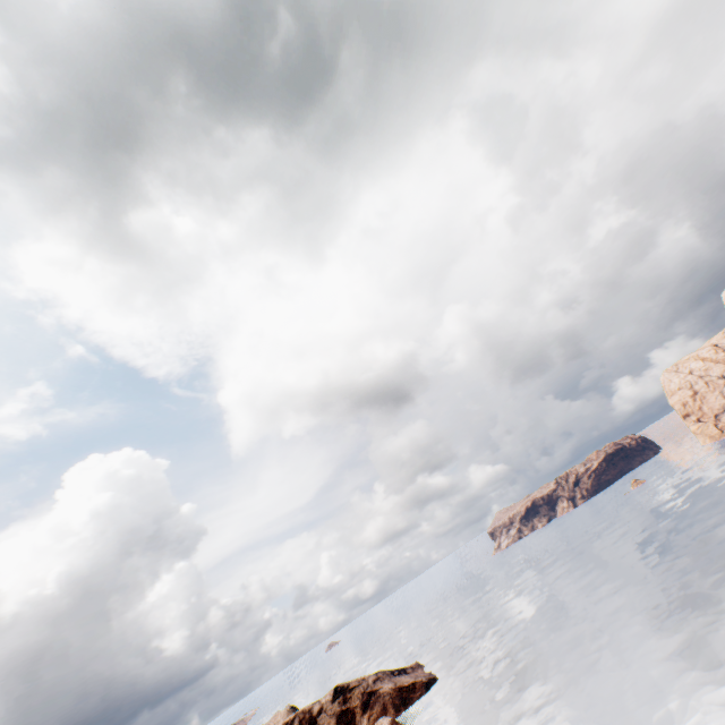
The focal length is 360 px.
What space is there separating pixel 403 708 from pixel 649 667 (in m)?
53.6

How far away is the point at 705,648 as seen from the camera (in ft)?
126

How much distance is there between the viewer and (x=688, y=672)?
121ft

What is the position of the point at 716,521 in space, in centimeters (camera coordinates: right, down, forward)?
(6378, 2868, 6531)

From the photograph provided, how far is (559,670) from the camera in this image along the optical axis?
5197 cm

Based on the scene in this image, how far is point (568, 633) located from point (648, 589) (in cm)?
1472

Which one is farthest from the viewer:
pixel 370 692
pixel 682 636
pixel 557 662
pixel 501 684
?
pixel 370 692

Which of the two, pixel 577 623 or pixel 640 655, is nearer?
pixel 640 655

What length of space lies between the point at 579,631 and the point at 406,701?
39.7 metres

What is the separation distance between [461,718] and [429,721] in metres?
9.33

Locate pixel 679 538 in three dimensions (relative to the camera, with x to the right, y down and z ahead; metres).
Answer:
(59.72, 33.23, 68.38)

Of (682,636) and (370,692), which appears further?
(370,692)

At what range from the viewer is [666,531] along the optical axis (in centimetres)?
7550

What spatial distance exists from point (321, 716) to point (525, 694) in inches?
1906

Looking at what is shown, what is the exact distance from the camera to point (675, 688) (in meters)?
35.9

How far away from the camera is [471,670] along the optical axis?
71250 millimetres

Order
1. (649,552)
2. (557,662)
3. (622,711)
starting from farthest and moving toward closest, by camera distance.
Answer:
1. (649,552)
2. (557,662)
3. (622,711)

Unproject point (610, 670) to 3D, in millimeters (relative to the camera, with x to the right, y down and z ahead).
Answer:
(30577, 37994, 44781)

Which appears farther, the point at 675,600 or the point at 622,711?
the point at 675,600

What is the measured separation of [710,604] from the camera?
146 feet

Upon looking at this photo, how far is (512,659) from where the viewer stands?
6419 cm

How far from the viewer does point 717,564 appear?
51906 mm

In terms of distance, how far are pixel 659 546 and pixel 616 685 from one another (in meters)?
40.9
